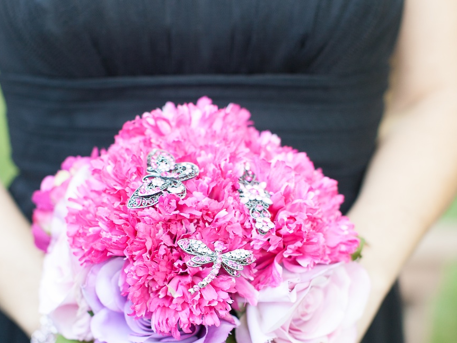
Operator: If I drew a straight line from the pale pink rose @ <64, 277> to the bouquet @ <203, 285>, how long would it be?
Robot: 10.9 cm
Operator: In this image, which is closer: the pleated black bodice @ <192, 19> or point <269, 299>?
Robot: point <269, 299>
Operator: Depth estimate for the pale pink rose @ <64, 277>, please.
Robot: 60.6 cm
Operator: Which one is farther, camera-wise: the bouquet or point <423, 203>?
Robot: point <423, 203>
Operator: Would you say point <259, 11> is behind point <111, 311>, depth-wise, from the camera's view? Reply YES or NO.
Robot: YES
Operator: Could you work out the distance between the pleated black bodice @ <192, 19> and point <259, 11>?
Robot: 5.2 cm
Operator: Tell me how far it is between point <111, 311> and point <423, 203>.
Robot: 30.0 cm
